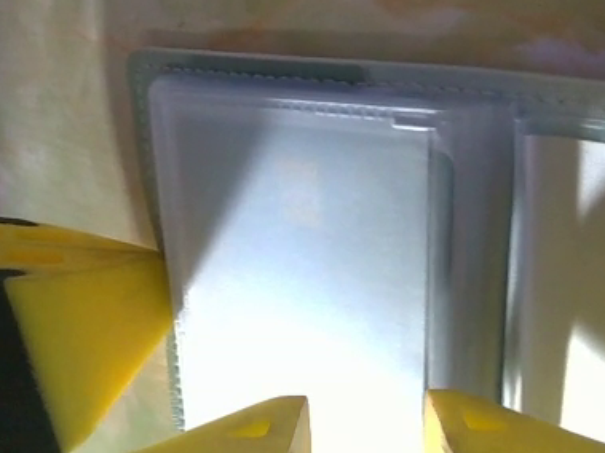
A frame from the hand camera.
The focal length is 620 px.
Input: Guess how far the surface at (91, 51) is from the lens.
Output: Roughly 145mm.
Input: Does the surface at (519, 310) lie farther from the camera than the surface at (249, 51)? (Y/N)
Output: N.
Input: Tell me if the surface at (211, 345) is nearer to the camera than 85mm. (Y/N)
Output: N.
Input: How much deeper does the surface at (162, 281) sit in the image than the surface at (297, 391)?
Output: Roughly 24mm.
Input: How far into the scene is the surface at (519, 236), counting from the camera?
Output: Roughly 86mm.
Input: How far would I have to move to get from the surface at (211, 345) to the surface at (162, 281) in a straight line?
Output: Roughly 21mm.
